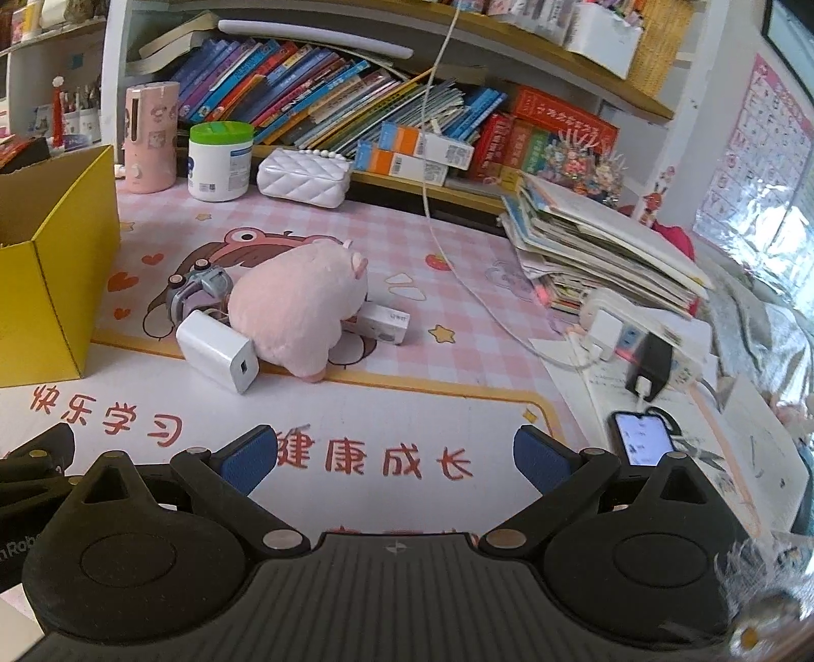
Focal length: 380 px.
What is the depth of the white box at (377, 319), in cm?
32.6
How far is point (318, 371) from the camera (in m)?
0.264
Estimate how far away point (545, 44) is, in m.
0.390
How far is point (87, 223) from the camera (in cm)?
22.7
